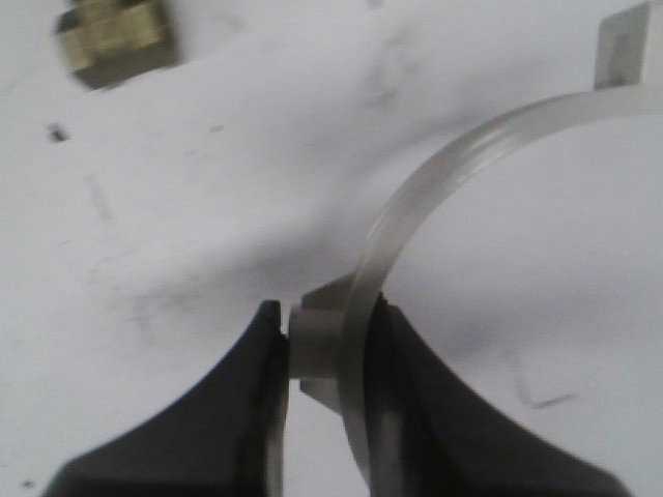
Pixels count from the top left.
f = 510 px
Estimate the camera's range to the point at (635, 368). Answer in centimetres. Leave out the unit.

20.4

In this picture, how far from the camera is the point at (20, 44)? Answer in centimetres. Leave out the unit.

19.6

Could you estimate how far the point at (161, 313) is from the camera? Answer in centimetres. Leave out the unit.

20.6

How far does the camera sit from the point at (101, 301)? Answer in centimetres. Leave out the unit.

20.5

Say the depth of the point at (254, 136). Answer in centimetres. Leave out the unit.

19.9

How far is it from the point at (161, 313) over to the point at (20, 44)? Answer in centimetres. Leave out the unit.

11.7

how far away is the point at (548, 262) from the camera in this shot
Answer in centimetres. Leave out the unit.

20.1

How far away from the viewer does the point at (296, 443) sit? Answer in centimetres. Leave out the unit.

21.0

